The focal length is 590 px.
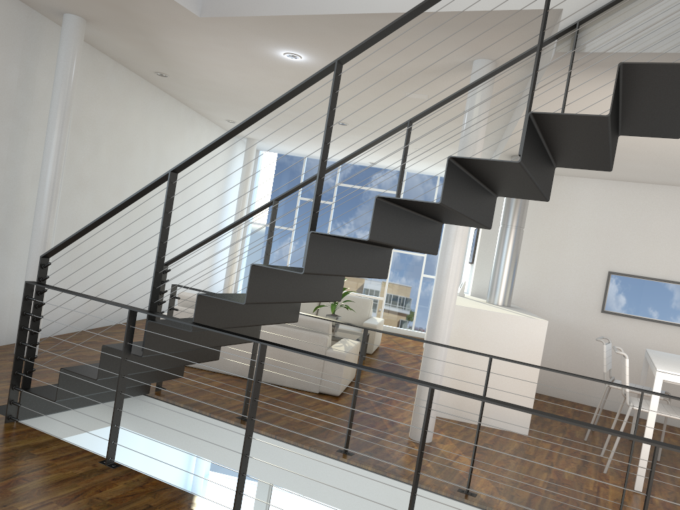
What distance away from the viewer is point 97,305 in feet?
18.0

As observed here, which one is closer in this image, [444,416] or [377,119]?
[444,416]

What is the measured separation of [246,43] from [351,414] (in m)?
2.59

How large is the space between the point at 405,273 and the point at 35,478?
6869mm

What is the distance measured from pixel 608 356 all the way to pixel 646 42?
8.63 ft

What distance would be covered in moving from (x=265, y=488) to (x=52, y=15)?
373cm

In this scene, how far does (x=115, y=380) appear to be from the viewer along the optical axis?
315cm

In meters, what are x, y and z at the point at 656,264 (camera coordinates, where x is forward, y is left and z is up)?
(5.54, -2.98, 0.05)

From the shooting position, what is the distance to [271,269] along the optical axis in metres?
2.52

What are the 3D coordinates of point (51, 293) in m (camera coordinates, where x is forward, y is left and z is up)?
(4.80, 2.35, -0.19)

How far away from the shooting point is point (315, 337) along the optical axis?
4.45 metres

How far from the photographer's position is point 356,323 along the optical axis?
7.04 meters

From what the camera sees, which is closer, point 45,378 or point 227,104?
point 45,378

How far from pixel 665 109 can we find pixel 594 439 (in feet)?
9.96

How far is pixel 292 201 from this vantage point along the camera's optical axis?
910 cm

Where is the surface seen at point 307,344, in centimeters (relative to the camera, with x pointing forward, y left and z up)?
(447, 25, -56)

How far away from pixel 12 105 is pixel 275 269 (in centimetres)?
272

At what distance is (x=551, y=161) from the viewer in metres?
2.62

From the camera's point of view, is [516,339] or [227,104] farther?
[227,104]

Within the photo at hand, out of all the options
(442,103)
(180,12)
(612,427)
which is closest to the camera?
(442,103)

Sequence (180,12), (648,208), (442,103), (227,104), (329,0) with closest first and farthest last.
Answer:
(442,103)
(329,0)
(180,12)
(648,208)
(227,104)

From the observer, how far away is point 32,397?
300 centimetres

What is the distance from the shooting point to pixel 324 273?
2.44 meters
